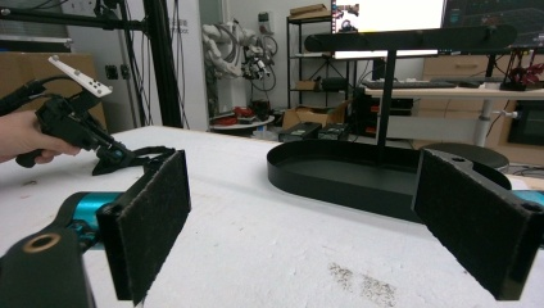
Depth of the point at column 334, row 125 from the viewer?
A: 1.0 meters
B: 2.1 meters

B

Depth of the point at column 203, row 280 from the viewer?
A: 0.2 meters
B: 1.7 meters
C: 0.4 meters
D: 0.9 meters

A

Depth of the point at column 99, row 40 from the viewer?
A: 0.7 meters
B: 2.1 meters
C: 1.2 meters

B

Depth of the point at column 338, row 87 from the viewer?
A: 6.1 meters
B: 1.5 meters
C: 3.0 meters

C

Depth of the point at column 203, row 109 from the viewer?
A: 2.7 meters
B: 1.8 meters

A

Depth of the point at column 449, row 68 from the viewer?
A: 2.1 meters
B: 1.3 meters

A

